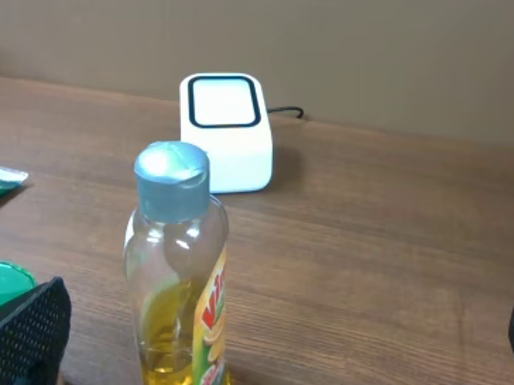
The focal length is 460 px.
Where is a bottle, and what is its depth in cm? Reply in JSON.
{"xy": [180, 226], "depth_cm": 19.6}
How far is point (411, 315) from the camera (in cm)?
33.5
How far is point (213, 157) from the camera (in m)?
0.444
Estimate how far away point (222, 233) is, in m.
0.213
